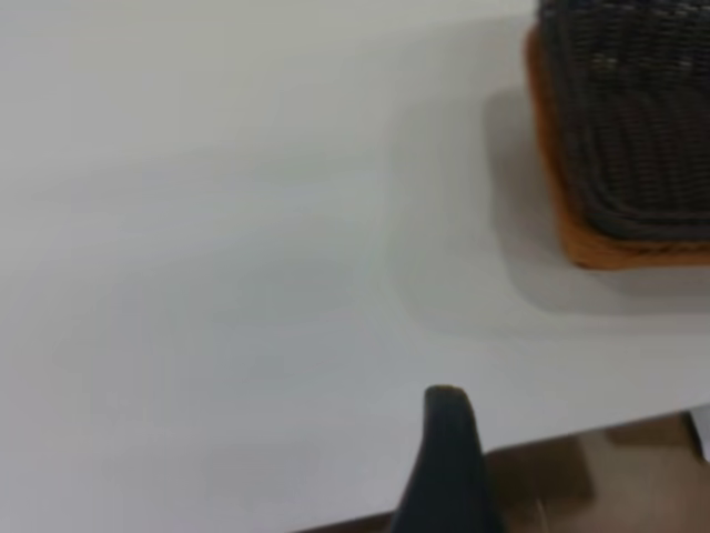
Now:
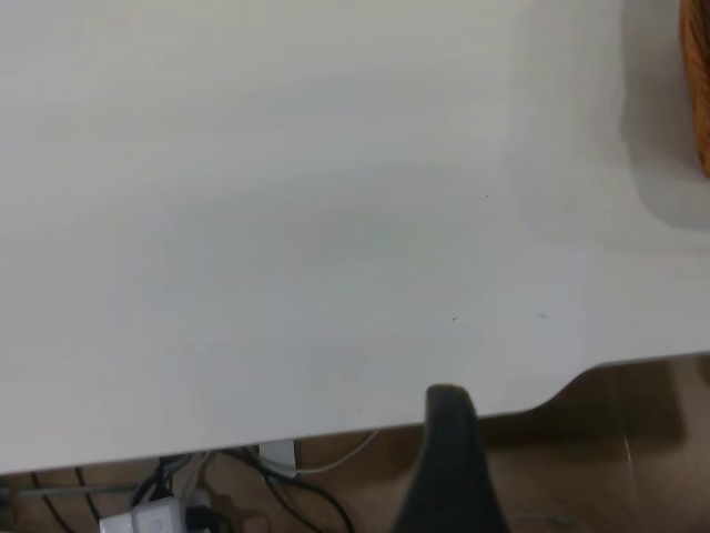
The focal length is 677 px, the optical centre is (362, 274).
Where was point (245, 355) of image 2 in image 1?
[135, 471]
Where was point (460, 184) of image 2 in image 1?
[348, 280]
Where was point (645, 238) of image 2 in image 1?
[521, 323]
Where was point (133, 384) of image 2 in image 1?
[14, 513]
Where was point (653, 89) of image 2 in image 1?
[518, 184]
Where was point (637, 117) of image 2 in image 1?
[505, 210]
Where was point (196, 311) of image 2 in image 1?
[81, 428]
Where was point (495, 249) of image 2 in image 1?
[384, 342]
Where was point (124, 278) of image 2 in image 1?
[3, 398]
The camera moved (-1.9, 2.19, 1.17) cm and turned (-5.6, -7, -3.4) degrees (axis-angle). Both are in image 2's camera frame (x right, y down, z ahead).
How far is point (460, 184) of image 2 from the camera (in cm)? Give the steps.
Match in image 1: (348, 280)
Lens distortion: small
With the camera's turn undone = (348, 280) rotated by (5.6, 7, 3.4) degrees = (433, 215)
Parallax in y = 215 - 184 = 31 px
Pixels from centre = 215 - 274 = -59 px
Depth = (focal length · move down - pixels from centre · move ahead) / parallax = (677 · 2.19 - (-59) · 1.17) / 31 = (1482.63 - (-69.03)) / 31 = 1551.66 / 31 = 50.1 cm
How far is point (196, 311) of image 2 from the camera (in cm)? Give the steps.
Match in image 1: (81, 428)
Lens distortion: small
With the camera's turn undone = (81, 428) rotated by (5.6, 7, 3.4) degrees = (171, 341)
Parallax in y = 341 - 311 = 30 px
Pixels from centre = 341 - 274 = 67 px
Depth = (focal length · move down - pixels from centre · move ahead) / parallax = (677 · 2.19 - 67 · 1.17) / 30 = (1482.63 - 78.39) / 30 = 1404.24 / 30 = 46.8 cm
